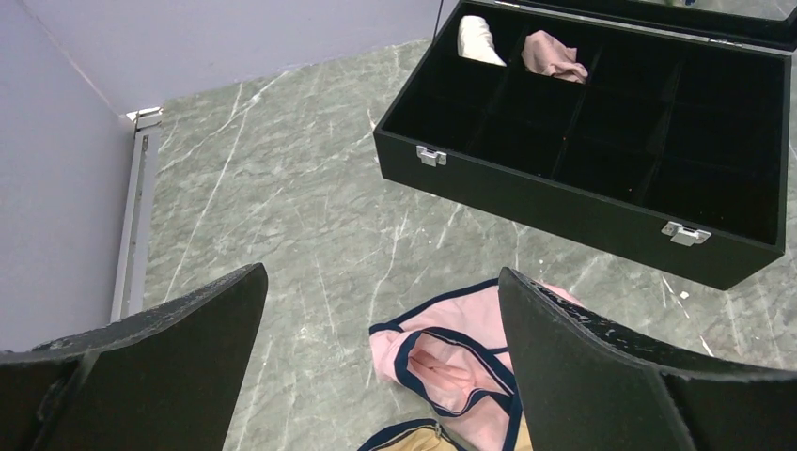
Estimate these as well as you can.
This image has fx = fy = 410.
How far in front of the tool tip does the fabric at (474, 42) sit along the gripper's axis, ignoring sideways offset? approx. 407 millimetres
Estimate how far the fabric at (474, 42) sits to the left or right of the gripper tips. right: 96 millimetres
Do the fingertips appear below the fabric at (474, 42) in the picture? yes
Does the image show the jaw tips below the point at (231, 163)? yes
